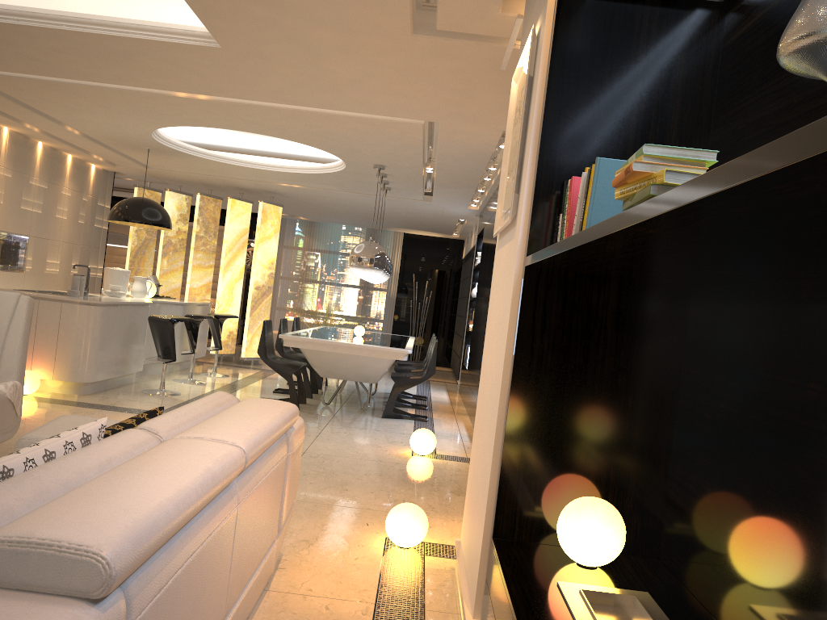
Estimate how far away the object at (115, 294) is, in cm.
795.1
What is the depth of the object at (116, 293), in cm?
795.1
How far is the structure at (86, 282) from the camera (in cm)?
711.4
